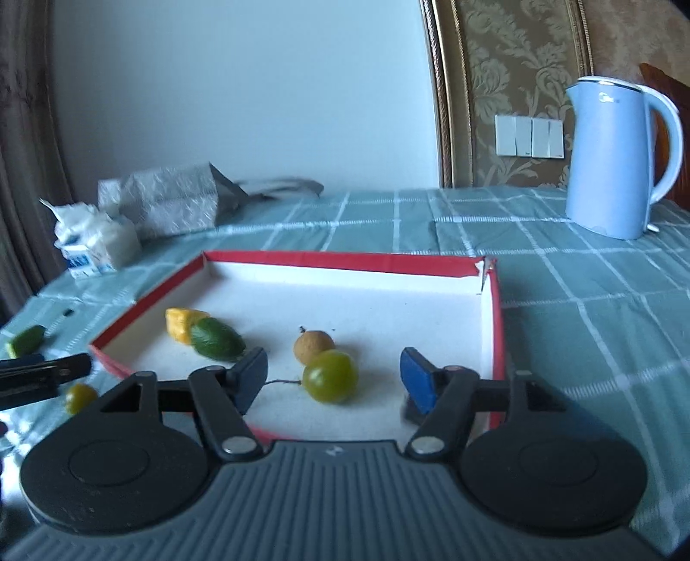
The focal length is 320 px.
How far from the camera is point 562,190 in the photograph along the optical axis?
51.7cm

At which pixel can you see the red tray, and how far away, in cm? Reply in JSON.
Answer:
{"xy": [345, 261], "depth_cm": 30.7}

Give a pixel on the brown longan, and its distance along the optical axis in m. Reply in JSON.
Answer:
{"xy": [314, 346], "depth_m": 0.212}

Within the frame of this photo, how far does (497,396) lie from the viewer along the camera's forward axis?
0.078 metres

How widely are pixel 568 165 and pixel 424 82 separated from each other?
385 mm

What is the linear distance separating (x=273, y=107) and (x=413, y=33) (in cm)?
37.7

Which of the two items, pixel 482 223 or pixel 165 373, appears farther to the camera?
pixel 482 223

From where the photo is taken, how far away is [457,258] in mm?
268

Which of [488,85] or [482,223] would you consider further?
[488,85]

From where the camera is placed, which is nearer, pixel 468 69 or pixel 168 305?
pixel 168 305

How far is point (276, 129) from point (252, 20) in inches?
12.02

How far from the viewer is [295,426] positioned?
18.3cm

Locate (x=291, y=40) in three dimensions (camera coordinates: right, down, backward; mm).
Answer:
(-96, -549, -604)

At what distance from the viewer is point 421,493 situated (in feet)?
0.143

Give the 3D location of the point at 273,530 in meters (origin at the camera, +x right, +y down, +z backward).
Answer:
(-0.009, 0.038, -0.036)

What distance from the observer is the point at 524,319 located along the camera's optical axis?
23.5cm

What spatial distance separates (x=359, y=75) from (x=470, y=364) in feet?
2.178

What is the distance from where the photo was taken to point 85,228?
17.06 inches

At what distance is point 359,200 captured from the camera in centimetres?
56.8
